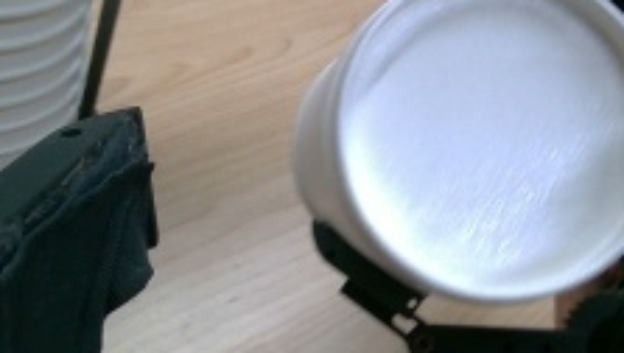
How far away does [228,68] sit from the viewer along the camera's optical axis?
383 millimetres

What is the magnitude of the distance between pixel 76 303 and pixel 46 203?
14 millimetres

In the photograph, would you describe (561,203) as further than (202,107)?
No

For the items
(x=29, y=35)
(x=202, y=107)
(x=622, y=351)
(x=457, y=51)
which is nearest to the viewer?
(x=457, y=51)

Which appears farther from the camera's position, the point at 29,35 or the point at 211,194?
the point at 211,194

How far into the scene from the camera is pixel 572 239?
126mm

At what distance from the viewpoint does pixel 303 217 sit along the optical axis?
33.1 cm

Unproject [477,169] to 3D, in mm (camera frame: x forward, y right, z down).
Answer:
(125, 35, -1)

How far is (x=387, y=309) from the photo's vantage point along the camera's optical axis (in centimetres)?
18.4

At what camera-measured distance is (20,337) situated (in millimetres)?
67

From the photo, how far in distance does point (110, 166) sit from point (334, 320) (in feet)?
0.76

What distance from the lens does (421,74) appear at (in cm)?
12.3

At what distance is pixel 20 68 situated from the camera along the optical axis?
22.6 centimetres

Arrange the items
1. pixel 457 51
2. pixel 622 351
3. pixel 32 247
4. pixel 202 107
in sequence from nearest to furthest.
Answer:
pixel 32 247 < pixel 457 51 < pixel 622 351 < pixel 202 107

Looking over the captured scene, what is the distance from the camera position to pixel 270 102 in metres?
0.38

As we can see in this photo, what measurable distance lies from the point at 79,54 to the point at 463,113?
182 mm

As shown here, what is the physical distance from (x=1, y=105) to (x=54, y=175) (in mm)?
182

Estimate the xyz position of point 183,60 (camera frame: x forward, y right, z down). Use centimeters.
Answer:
(37.5, -7.7, -7.1)

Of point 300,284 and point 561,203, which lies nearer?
point 561,203

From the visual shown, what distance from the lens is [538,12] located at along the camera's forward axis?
4.79 inches

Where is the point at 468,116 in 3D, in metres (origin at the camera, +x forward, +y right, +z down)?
(0.124, 0.033, -0.013)

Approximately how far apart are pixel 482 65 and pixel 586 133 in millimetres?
27
